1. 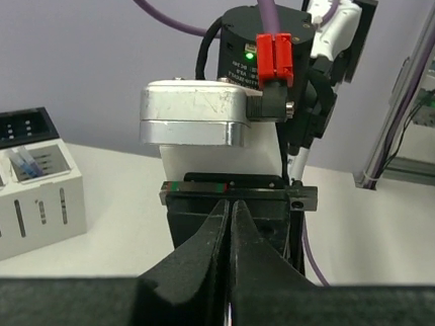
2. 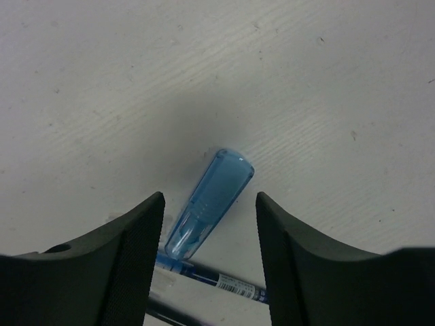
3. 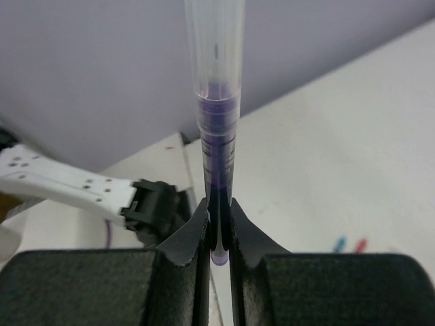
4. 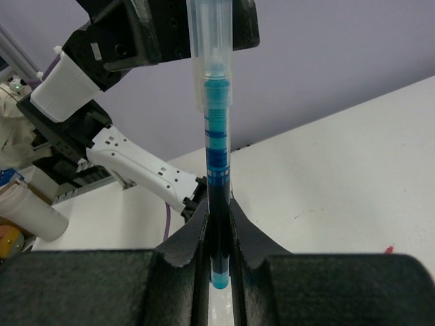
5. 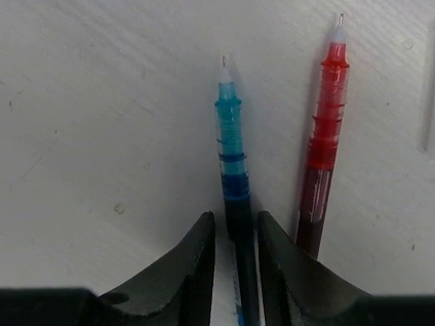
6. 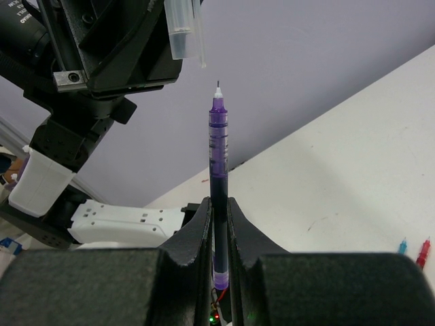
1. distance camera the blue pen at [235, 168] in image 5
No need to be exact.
13 centimeters
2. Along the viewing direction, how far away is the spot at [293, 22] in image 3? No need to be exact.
57 centimeters
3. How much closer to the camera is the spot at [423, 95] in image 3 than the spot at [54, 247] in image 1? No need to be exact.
17 centimeters
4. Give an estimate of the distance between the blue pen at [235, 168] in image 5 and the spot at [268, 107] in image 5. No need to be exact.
2 centimeters
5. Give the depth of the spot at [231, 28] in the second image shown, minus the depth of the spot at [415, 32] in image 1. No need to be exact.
-56 centimeters
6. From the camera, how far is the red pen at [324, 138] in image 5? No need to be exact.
13 centimeters
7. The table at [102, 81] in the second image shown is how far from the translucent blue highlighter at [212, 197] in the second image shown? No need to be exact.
10 centimeters
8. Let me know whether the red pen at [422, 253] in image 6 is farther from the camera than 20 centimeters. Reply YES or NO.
YES
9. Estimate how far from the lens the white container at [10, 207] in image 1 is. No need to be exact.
59 centimeters
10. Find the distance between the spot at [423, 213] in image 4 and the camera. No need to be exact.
46 centimeters
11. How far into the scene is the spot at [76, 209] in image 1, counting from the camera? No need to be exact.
66 centimeters
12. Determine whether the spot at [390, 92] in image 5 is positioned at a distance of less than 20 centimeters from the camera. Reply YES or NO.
YES
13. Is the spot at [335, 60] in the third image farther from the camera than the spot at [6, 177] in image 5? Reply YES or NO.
YES
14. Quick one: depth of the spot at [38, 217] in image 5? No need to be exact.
15 centimeters
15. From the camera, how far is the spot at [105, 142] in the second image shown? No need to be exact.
17 centimeters
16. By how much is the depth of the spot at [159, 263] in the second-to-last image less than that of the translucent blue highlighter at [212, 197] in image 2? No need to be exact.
7 centimeters
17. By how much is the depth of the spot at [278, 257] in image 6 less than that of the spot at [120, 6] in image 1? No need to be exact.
72 centimeters
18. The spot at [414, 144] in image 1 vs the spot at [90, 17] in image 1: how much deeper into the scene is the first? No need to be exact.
32 centimeters
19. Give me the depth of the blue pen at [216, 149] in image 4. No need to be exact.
10 centimeters
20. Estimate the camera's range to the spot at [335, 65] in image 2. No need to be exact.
17 centimeters
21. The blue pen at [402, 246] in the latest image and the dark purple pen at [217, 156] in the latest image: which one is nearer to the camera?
the dark purple pen
